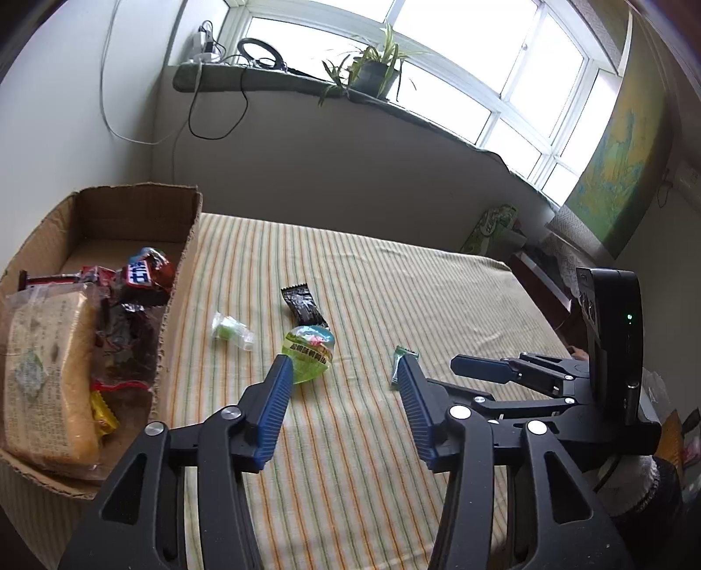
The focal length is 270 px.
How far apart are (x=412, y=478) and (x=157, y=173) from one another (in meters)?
0.80

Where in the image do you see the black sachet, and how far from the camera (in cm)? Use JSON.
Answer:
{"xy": [305, 305], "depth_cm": 23.6}

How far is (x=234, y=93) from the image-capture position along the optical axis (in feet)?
1.53

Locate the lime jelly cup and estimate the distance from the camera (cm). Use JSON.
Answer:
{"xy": [309, 351], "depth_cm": 19.3}

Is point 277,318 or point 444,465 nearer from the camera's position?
point 444,465

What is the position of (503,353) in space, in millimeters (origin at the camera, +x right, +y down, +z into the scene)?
(203, 79, 298)

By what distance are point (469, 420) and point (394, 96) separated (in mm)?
767

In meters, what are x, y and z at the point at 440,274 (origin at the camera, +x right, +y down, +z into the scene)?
(0.141, -0.025, 0.380)

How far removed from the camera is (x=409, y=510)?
5.39 inches

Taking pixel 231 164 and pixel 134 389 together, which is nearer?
pixel 134 389

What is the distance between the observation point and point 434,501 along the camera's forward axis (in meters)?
0.14

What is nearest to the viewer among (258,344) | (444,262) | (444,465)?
(444,465)

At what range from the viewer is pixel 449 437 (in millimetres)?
69

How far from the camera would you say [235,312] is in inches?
8.45

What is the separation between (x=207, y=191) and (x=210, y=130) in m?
0.17

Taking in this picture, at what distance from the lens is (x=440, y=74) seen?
1.07 m

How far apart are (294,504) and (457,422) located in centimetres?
12.2

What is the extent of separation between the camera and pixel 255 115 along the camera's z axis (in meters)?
0.52

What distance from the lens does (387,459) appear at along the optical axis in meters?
0.16

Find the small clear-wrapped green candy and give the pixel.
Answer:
(230, 331)
